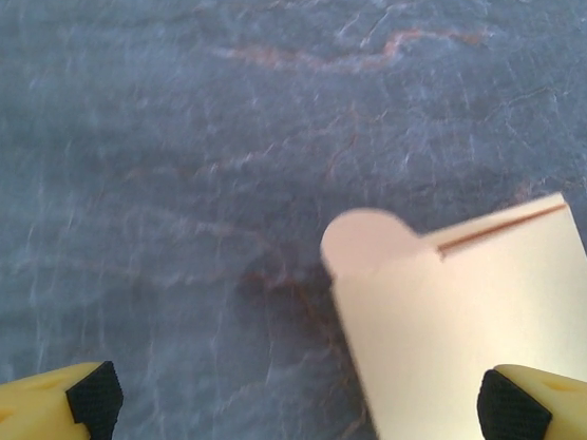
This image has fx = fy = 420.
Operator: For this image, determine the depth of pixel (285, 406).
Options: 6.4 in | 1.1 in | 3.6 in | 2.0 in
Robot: 6.4 in
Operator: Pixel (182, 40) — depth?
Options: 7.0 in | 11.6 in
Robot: 7.0 in
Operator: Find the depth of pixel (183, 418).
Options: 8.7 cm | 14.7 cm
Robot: 14.7 cm
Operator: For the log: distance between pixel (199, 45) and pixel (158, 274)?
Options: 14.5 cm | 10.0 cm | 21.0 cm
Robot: 10.0 cm
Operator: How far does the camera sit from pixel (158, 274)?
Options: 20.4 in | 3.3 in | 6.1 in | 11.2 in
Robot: 6.1 in
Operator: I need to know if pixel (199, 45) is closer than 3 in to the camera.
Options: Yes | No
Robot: No
